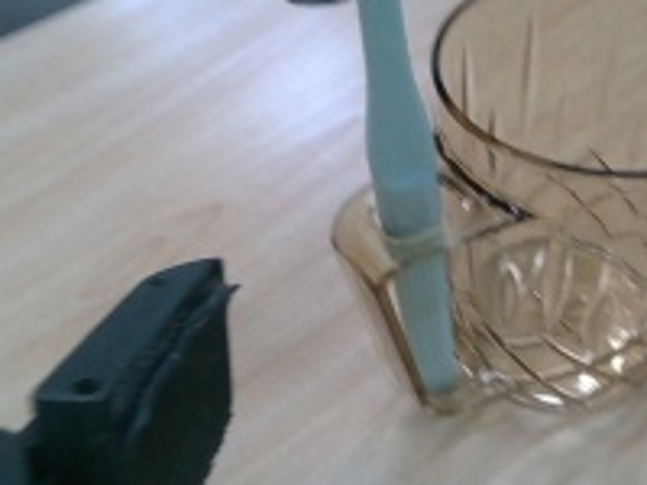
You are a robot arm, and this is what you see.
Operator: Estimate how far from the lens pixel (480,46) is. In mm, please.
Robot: That's 179 millimeters.
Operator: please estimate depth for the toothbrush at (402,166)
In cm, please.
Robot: 14.2 centimeters from the camera.
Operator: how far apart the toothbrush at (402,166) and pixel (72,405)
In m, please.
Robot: About 0.090 meters, straight-line.
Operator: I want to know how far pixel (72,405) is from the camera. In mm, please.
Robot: Pixel (72,405) sits about 67 millimeters away.
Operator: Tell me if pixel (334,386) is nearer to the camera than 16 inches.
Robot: yep
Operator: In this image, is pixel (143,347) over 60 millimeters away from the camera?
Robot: yep
